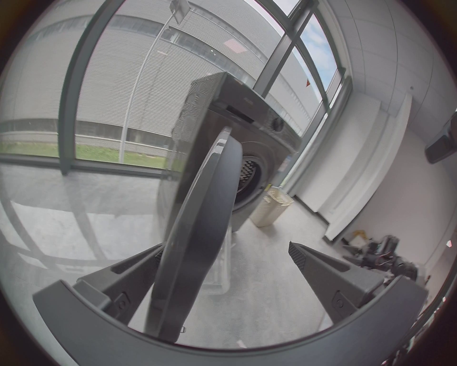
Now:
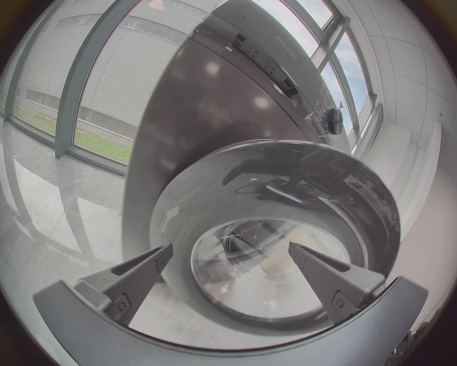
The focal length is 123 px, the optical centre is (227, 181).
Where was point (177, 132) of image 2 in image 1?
[207, 148]
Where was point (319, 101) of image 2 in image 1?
[266, 120]
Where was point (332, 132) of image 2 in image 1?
[276, 130]
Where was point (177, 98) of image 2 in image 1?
[206, 136]
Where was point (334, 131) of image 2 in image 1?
[277, 130]
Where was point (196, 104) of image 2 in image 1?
[213, 137]
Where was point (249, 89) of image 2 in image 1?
[232, 127]
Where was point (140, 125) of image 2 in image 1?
[192, 148]
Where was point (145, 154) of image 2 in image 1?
[193, 159]
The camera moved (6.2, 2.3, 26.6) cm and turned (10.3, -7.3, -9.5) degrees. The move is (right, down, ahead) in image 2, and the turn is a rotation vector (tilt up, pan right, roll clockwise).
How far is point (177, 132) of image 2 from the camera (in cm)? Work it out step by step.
Match in image 1: (207, 148)
Lens distortion: too large to triangulate
Estimated depth ~ 15.0 cm
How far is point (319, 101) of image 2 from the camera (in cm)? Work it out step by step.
Match in image 1: (266, 120)
Lens distortion: too large to triangulate
Estimated depth ~ 16.5 cm
